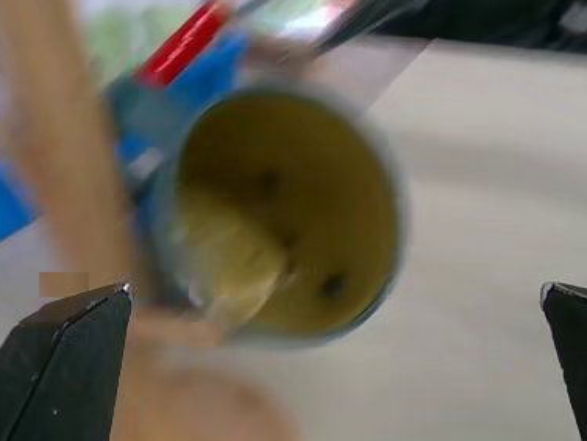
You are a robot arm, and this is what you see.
I want to know how far point column 127, row 28 is from the camera. Report lengths in millimetres. Answer: Somewhere near 551mm.
i need the depth for point column 102, row 147
Report lengths in millimetres. Answer: It's about 177mm away.
Depth reading at point column 30, row 390 (millimetres)? Answer: Looks like 65mm.
From the camera, how far is point column 44, row 196 (millimetres)? Answer: About 184mm from the camera.
